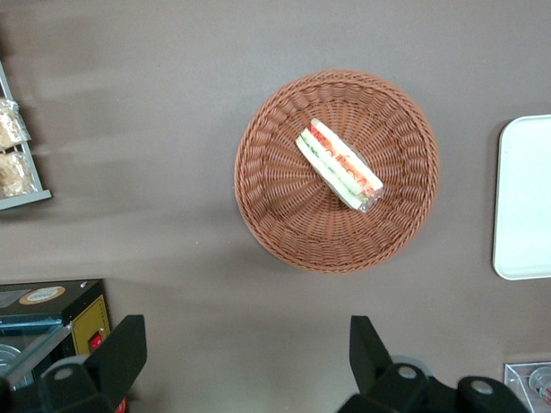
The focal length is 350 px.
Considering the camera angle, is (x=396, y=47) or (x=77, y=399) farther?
(x=396, y=47)

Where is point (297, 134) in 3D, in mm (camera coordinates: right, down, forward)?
(33, -108, 527)

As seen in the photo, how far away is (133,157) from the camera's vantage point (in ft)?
1.810

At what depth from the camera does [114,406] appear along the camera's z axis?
4.70 inches

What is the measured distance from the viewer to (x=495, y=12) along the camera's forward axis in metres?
0.504

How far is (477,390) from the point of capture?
0.306ft

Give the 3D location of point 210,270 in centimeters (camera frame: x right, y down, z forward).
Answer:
(-10.9, 10.8, 58.9)

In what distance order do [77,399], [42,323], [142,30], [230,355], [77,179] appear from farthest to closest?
[230,355], [77,179], [142,30], [42,323], [77,399]

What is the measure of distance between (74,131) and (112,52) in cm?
13.5

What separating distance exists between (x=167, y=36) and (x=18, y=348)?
482 millimetres

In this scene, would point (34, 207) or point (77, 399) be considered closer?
point (77, 399)

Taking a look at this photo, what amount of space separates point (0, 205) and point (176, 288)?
10.91 inches

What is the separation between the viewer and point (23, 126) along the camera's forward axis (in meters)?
0.518

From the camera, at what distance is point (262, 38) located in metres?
0.514

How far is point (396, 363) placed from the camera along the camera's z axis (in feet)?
0.369

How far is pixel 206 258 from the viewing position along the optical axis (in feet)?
1.916

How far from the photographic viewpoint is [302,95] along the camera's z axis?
1.608 feet

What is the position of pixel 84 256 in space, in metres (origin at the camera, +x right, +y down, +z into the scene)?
(-0.323, 0.085, 0.586)

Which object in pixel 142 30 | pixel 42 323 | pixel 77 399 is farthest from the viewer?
pixel 142 30

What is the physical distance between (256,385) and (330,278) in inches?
9.73

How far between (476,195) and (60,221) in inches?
26.87

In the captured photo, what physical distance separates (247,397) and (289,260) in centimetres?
30.3

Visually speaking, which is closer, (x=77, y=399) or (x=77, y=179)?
(x=77, y=399)
